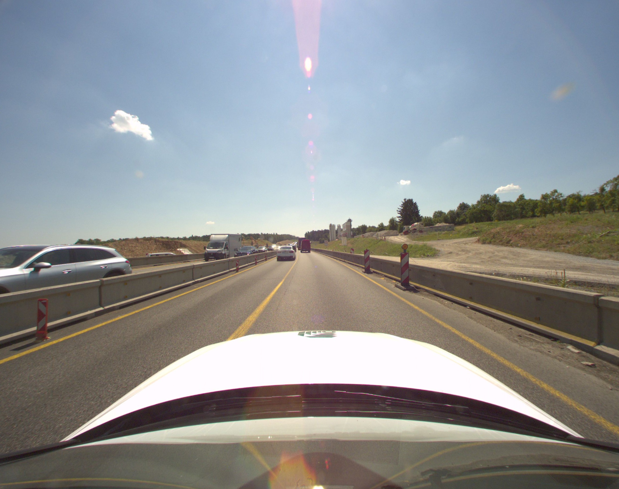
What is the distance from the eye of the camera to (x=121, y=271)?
762cm

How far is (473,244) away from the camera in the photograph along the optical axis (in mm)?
29062

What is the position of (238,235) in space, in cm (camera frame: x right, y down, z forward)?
(-953, -91, 2926)

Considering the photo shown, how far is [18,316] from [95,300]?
1255 mm

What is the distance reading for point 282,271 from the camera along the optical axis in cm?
1374

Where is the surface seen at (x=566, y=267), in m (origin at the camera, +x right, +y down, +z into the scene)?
(14.58, 1.38, 13.34)

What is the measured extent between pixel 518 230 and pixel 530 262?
12353 millimetres

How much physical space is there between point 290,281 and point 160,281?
4.70m

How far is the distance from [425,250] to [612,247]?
48.2ft

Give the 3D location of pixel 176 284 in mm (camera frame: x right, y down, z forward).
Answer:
(-4891, 1475, 8255)

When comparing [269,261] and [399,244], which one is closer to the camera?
[269,261]

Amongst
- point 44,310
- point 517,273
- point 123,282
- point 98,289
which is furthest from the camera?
point 517,273

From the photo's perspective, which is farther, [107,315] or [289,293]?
[289,293]

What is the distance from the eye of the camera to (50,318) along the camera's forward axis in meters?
3.95

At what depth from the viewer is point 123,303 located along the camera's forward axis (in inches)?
232

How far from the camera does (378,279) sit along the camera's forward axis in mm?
9747

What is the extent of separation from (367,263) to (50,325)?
36.8 feet

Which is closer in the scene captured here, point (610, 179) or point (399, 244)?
point (399, 244)

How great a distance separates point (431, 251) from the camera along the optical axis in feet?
92.0

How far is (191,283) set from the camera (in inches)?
358

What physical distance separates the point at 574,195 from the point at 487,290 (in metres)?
109

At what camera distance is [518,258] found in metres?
17.9

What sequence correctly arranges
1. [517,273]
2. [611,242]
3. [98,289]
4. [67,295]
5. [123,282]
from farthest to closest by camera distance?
[611,242] → [517,273] → [123,282] → [98,289] → [67,295]
